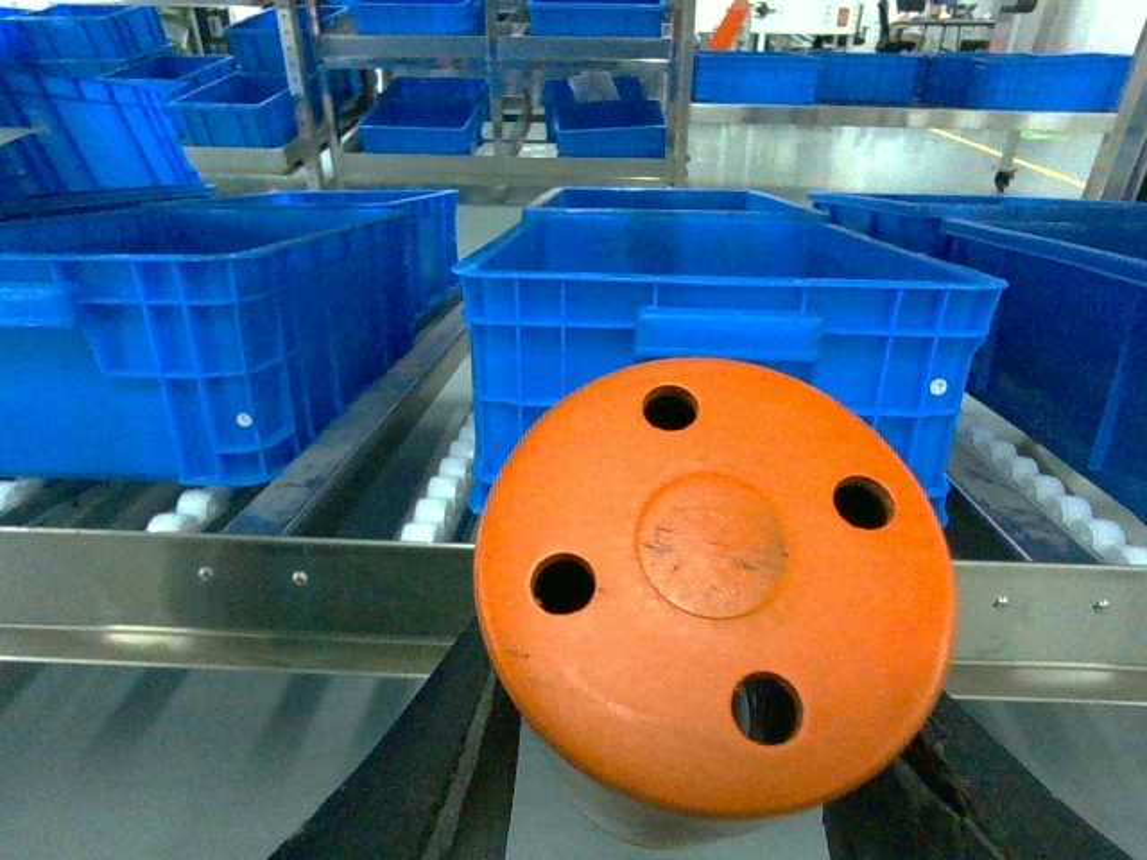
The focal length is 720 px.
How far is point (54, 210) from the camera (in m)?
0.88
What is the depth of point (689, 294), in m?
0.39
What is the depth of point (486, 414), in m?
0.44
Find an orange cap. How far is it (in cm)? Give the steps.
Pixel: (715, 574)
Edge pixels: (497, 480), (936, 699)
Apparent size = √((936 - 497)² + (699 - 480)²) = 491 px
True size ≈ 4.5 cm
Depth = focal length · true size / apparent size = 720 · 4.5 / 491 = 6.6 cm
